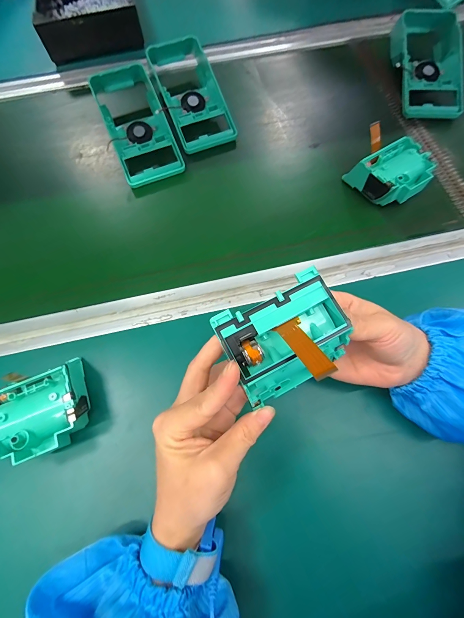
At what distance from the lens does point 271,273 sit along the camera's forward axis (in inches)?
13.12

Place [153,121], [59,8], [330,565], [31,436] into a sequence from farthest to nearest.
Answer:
[59,8], [153,121], [330,565], [31,436]

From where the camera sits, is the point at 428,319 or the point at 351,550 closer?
the point at 428,319

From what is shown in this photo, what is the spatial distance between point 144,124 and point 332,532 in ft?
1.77

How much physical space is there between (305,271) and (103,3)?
0.74 meters

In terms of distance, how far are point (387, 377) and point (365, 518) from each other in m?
0.17

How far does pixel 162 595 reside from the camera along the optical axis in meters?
0.18

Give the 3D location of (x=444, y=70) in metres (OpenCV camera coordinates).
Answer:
(0.315, -0.353, 0.437)

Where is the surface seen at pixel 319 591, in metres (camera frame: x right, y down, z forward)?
(0.079, 0.255, 0.267)

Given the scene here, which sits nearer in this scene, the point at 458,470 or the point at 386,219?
the point at 458,470

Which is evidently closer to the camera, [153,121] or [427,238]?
[427,238]

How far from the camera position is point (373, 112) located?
50.8cm

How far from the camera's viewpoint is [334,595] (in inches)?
10.44

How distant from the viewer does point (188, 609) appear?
186mm

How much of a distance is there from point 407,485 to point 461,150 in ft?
1.55

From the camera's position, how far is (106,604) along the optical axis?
0.19 metres

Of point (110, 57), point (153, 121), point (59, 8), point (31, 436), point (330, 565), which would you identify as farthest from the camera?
point (59, 8)

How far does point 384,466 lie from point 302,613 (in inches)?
5.76

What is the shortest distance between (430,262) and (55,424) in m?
0.42

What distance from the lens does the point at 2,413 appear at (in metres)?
0.25

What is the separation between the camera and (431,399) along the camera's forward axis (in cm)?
23.1

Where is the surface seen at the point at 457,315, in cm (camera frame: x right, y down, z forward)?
(18.1, 0.5, 23.7)

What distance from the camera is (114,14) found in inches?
18.43
